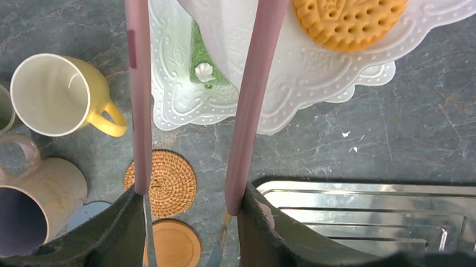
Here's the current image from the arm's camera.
A robot reported the orange biscuit as the less distant object compared with the yellow mug near (55, 103). Was that report accurate?
=> yes
Which word, left or right, makes 'the orange biscuit is not to the ___ of the gripper' false from the camera's view?
=> right
Scanning the image from right to left, would you reach the yellow mug near (55, 103) after or before the gripper?
=> after
Would moving the gripper left in the camera's view bring it closer to the orange biscuit?
=> no
From the camera's perspective, should a hand pushing the yellow mug near (55, 103) sideways away from the gripper start on its right or left side?
=> right
